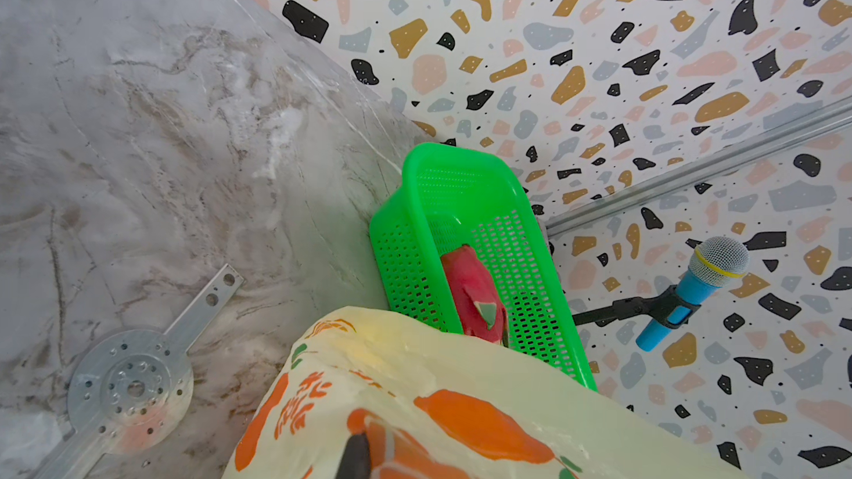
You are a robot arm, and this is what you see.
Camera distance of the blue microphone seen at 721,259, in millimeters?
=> Estimated at 454 millimeters.
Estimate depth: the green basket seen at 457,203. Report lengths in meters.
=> About 0.550 meters.
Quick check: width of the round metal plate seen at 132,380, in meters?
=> Looks like 0.066 meters.
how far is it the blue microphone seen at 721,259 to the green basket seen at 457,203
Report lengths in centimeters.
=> roughly 31.0 centimeters
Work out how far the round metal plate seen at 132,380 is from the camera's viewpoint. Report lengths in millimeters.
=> It's about 240 millimeters away.
